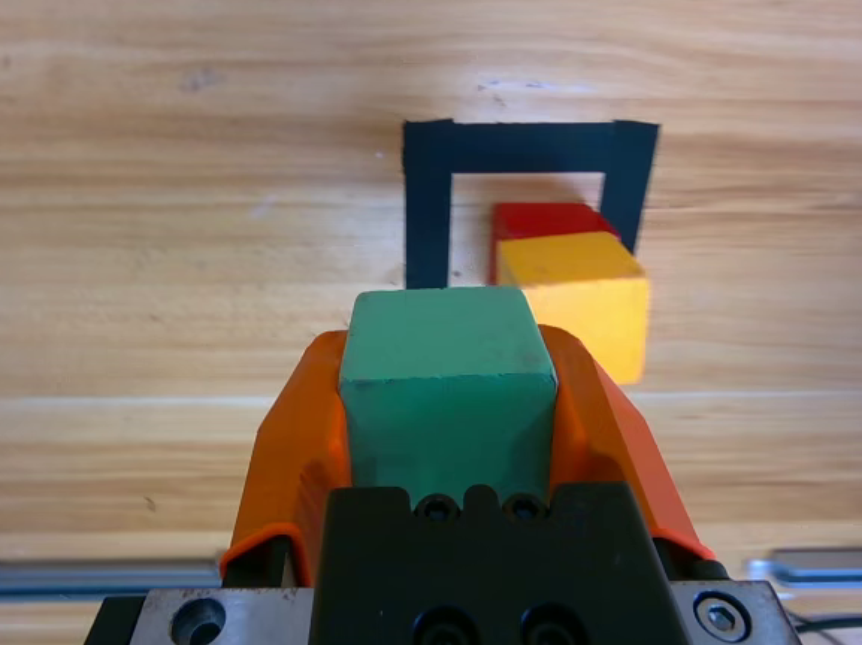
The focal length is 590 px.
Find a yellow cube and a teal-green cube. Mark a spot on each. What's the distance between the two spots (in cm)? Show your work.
Yellow cube: pixel (583, 284), depth ≈ 17.7 cm
Teal-green cube: pixel (447, 374), depth ≈ 10.7 cm
Gap in the image plane ≈ 5.0 cm
Depth gap = 17.7 - 10.7 = 7.0 cm
Straight-line distance = sqrt(gap in the image plane^2 + depth gap^2) = sqrt(5.0^2 + 7.0^2) = 8.6 cm
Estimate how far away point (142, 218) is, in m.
0.246
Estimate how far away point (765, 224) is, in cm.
25.4
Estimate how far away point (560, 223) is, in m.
0.224
